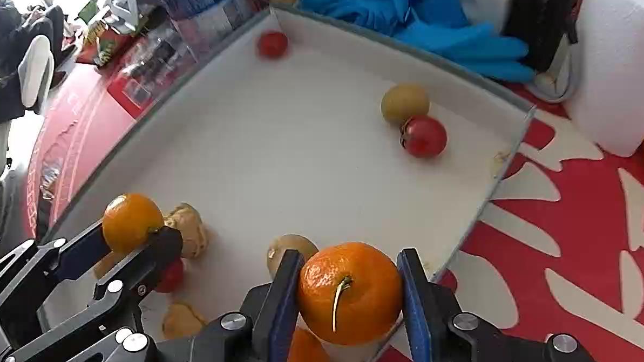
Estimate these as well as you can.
If this shot were printed on clear film and looked at from the front, would the red cherry tomato near (423,134) appear on the left or right of the paper roll?
left
If this photo were printed on thin paper and viewed through the back against a light, would the paper roll appear to the left or right of the orange near (366,309)?
left
Would tapping the red cherry tomato near (423,134) from the right move it closer to the middle of the image?
yes
